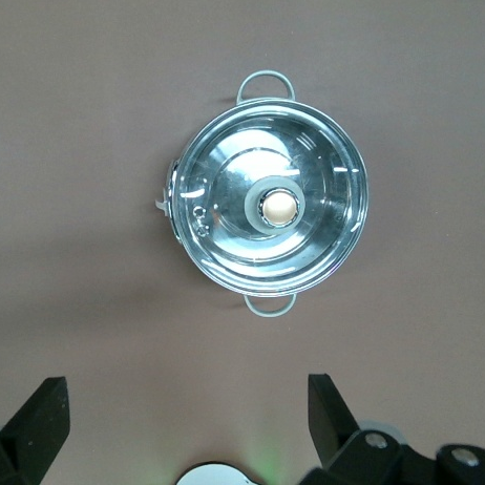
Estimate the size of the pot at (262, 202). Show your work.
Physical span ≈ 24.0 cm
Edge pixels: (202, 270), (336, 125)
Span in the image = √((336 - 202)² + (270 - 125)²) = 197 px
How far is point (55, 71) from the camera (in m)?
0.579
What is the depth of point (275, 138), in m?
0.571
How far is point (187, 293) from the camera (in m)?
0.648
